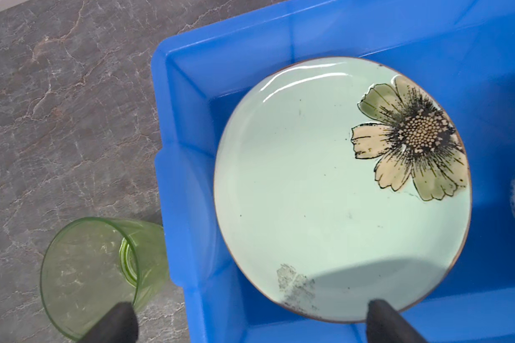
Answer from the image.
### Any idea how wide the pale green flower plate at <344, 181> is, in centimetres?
I'd put it at 19.6 centimetres.

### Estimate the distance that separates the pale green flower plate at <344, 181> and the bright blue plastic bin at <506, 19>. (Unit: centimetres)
Estimated: 20.6 centimetres.

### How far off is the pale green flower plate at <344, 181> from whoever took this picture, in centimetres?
Maybe 23.9 centimetres.

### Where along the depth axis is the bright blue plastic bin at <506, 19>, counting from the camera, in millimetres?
The bright blue plastic bin at <506, 19> sits about 257 millimetres away.

